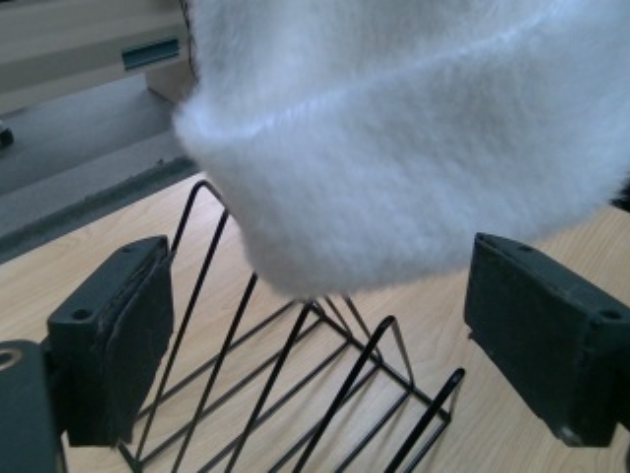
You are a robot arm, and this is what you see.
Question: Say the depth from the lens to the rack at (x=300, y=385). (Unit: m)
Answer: ~0.335 m.

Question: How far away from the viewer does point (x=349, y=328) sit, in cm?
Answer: ~38.3 cm.

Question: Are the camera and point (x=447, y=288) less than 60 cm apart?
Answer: Yes.

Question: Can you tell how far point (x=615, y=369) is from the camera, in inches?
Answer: ~2.8 in.

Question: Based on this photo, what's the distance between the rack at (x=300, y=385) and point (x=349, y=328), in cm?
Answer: ~7.3 cm.

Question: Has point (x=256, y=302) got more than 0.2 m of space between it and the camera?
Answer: Yes.

